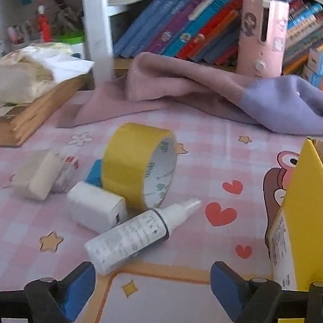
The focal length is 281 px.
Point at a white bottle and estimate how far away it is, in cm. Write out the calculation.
Location: (140, 236)
Edges: (137, 215), (153, 247)
Apparent span = √((153 - 137)² + (247 - 215)²) = 36 px
Physical span ≈ 3.2 cm
Distance = focal length × physical span / apparent span = 281 × 3.2 / 36 = 25.0 cm
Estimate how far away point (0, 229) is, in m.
0.285
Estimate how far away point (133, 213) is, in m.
0.273
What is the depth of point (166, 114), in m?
0.444
